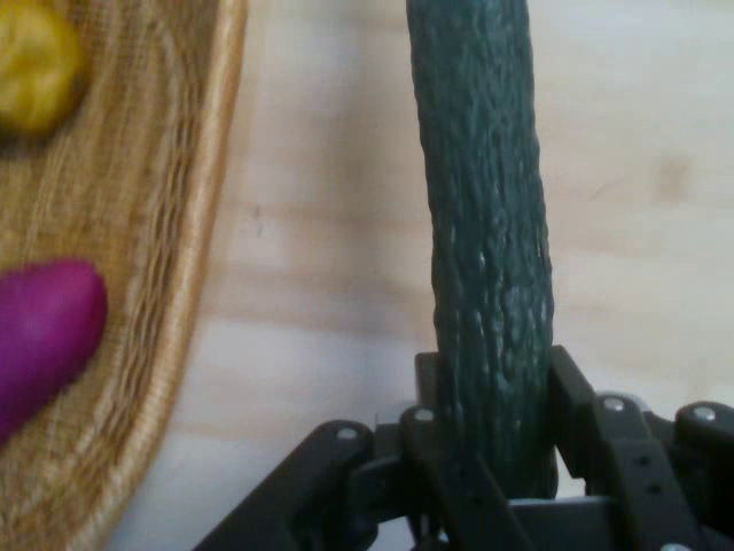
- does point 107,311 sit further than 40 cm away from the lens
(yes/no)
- No
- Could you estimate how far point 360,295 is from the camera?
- 29.5 cm
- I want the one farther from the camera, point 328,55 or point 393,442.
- Point 328,55
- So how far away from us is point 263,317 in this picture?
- 29.4 cm
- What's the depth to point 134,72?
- 31.7 cm
